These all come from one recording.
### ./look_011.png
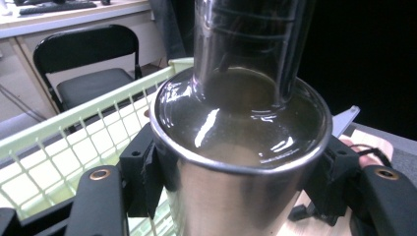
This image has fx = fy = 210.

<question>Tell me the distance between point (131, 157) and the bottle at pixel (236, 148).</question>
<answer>Approximately 1.5 inches.</answer>
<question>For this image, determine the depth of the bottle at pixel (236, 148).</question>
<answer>Approximately 2.2 inches.</answer>
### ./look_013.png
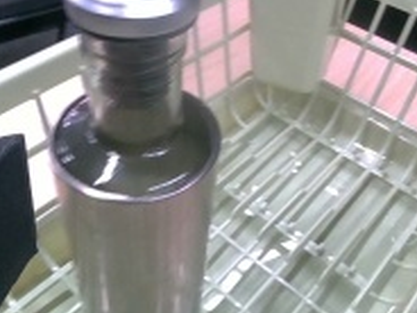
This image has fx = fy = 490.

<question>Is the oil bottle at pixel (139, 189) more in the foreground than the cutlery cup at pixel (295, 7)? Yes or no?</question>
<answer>Yes.</answer>
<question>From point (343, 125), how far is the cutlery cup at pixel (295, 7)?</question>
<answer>Approximately 4.5 inches.</answer>
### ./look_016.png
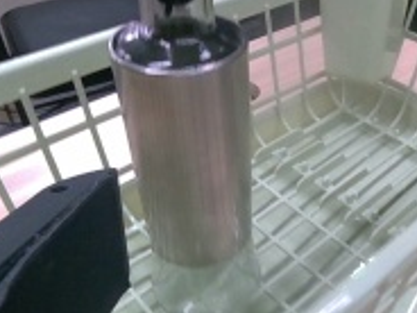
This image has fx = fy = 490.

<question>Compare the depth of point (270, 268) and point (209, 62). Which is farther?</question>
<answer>Point (270, 268).</answer>
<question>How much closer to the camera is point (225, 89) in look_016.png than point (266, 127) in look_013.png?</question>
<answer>8.2 inches.</answer>
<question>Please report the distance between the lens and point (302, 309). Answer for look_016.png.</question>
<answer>Approximately 11.7 inches.</answer>
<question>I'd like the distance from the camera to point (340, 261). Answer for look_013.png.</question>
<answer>Approximately 13.0 inches.</answer>
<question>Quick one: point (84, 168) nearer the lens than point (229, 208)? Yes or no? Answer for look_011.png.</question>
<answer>No.</answer>
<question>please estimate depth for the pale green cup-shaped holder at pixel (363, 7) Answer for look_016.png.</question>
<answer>Approximately 14.1 inches.</answer>
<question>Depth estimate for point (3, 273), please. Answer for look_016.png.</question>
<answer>Approximately 2.7 inches.</answer>
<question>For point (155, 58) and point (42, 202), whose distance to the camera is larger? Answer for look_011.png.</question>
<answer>Point (155, 58).</answer>
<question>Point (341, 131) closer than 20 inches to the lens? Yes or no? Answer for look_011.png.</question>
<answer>Yes.</answer>
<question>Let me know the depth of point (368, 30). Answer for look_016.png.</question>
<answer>Approximately 14.4 inches.</answer>
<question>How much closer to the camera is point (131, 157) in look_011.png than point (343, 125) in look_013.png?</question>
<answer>12.8 inches.</answer>
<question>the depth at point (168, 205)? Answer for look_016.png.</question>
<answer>Approximately 9.0 inches.</answer>
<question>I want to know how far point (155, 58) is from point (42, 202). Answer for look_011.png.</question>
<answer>Approximately 73.0 inches.</answer>
